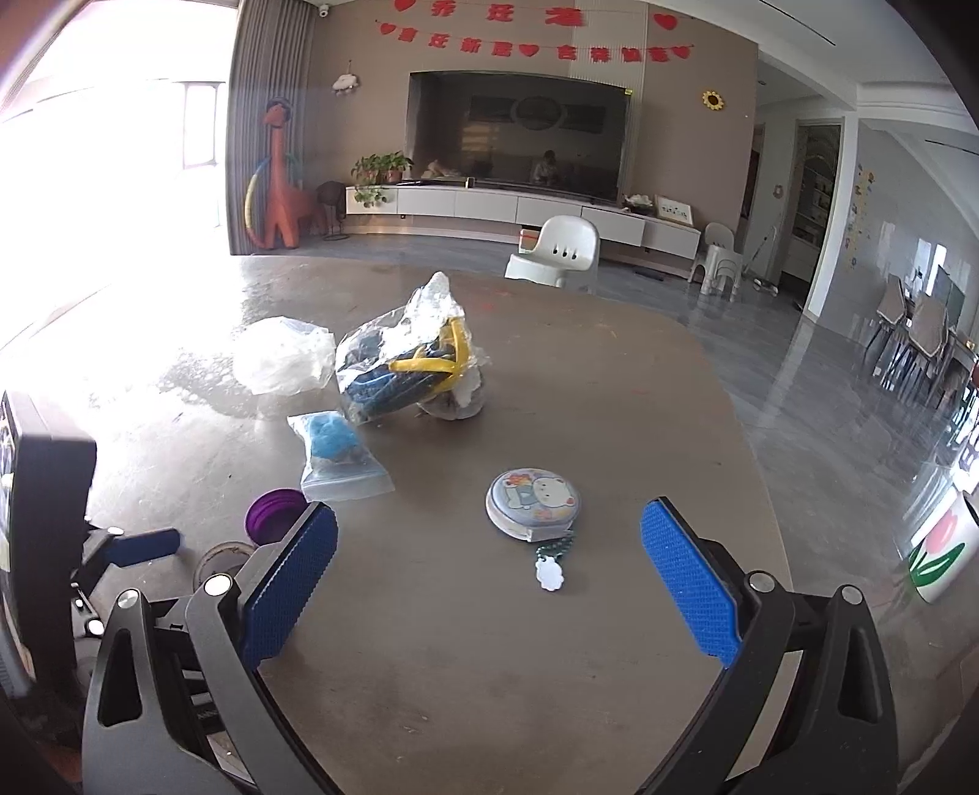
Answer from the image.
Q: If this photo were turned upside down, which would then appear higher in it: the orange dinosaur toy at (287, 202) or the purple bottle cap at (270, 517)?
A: The purple bottle cap
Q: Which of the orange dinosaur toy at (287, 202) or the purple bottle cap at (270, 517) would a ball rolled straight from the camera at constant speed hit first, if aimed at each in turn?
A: The purple bottle cap
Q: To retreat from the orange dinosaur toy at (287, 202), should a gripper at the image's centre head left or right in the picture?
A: Right
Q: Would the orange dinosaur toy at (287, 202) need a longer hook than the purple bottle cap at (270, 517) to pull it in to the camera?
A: Yes
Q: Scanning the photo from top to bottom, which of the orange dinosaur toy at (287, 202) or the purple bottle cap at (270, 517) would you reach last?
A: The purple bottle cap
